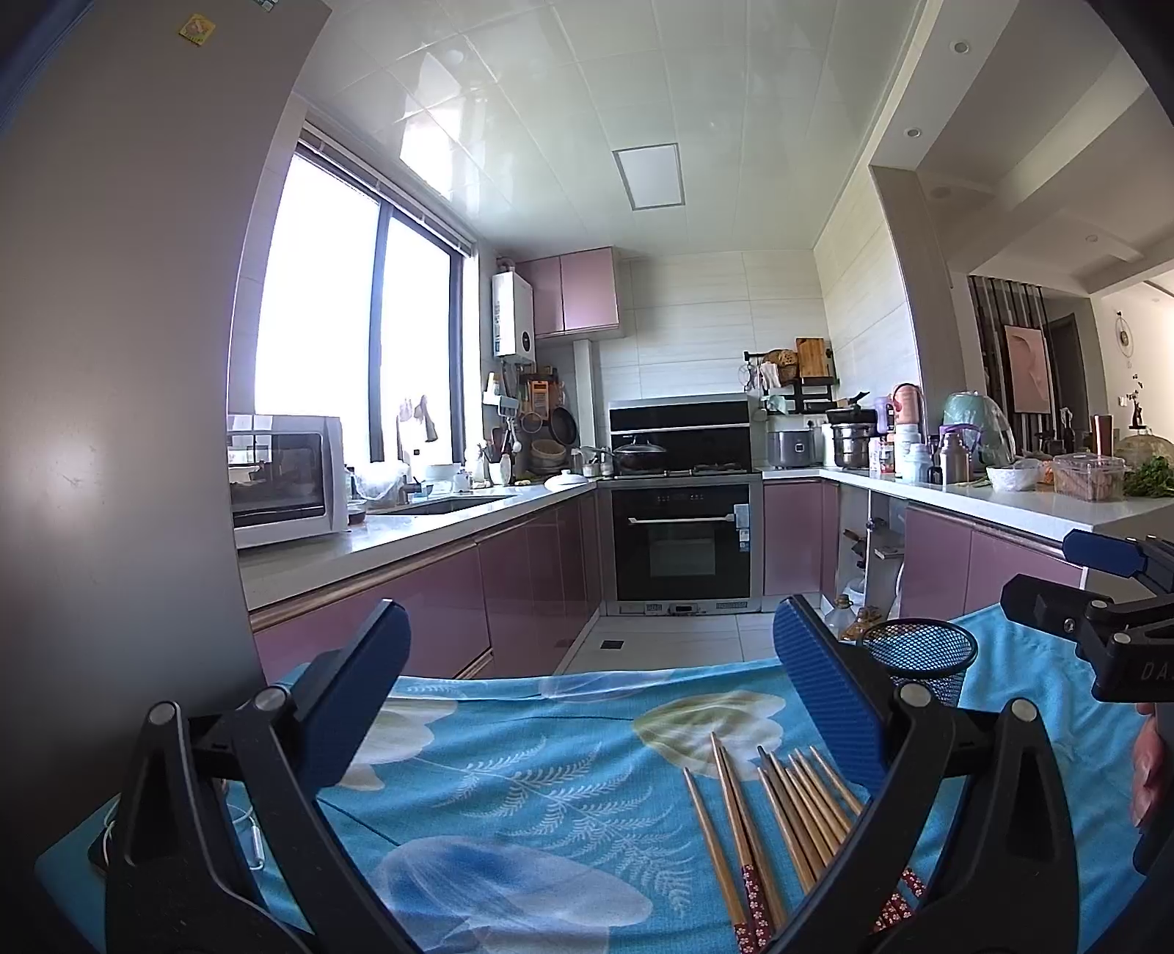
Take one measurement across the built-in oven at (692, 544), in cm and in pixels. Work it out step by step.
Actual size ≈ 87.1 cm
Endpoints: (603, 547), (760, 543)
Size in pixels = √((760 − 603)² + (547 − 543)²) = 157 px
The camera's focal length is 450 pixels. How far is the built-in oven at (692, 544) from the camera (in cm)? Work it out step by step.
Depth = focal length × actual size / size in pixels = 450 × 87.1 / 157 = 249.6 cm
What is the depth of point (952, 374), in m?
1.409
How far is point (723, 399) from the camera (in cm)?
275.0
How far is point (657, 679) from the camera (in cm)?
39.5
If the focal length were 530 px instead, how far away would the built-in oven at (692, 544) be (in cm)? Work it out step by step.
Depth = focal length × actual size / size in pixels = 530 × 87.1 / 157 = 294.0 cm
